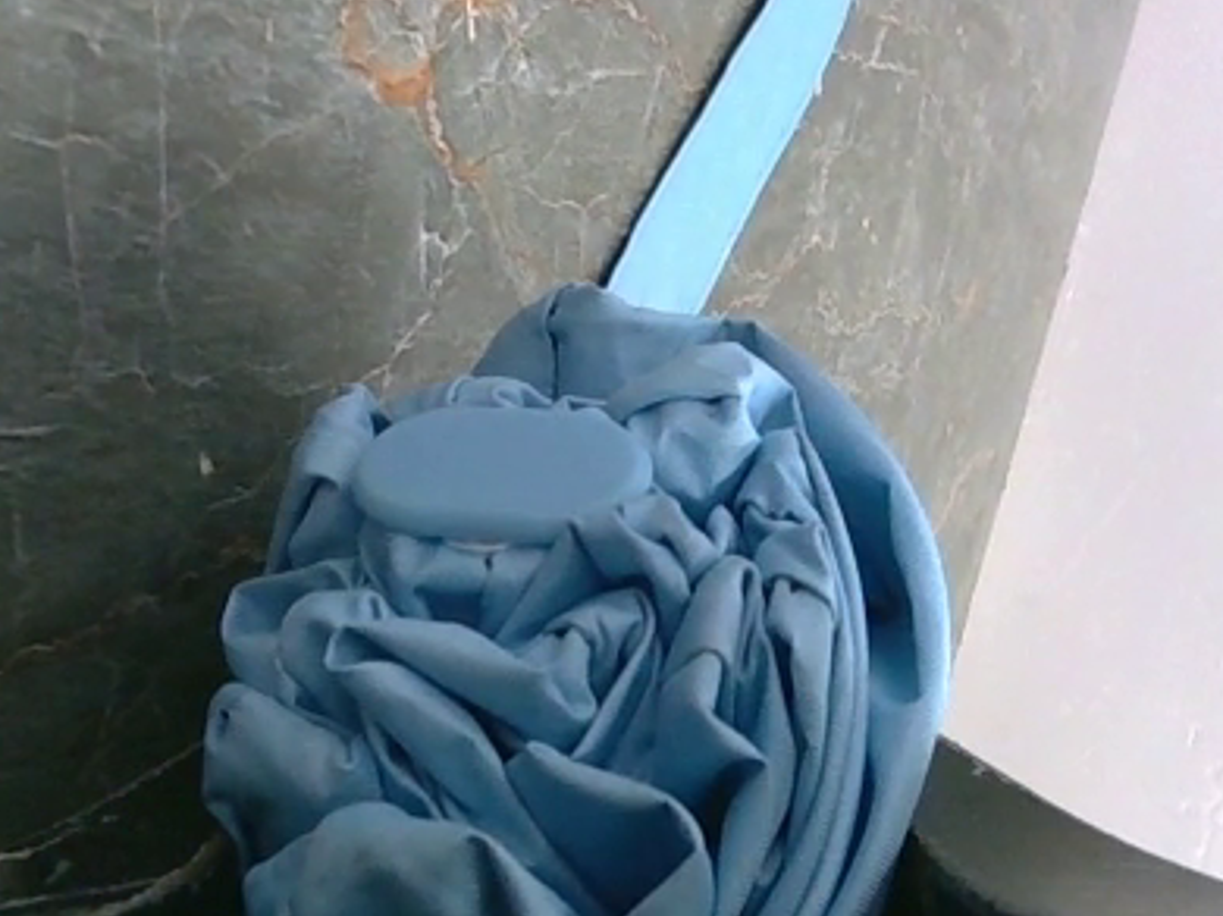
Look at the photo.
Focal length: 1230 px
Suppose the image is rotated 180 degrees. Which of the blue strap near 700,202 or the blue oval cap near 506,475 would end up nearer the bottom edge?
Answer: the blue strap
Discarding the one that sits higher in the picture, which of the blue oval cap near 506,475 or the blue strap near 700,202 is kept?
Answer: the blue oval cap
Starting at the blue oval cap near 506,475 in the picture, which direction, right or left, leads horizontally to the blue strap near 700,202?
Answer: right
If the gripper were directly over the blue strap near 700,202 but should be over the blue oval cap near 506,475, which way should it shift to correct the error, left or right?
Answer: left
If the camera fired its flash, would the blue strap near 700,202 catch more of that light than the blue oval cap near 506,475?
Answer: no
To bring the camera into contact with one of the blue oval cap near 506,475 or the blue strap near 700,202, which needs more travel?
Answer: the blue strap
